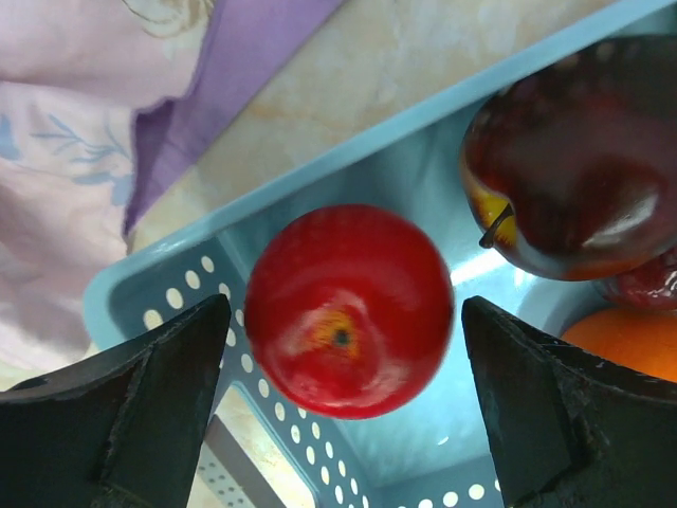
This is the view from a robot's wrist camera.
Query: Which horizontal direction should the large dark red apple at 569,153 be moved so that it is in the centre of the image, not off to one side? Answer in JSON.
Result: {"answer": "left"}
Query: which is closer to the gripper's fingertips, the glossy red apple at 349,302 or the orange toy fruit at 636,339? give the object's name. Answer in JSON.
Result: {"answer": "glossy red apple"}
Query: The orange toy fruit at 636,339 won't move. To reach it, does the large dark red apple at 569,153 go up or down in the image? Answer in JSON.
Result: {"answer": "down"}
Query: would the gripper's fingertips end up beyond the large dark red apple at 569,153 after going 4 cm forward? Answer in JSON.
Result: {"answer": true}
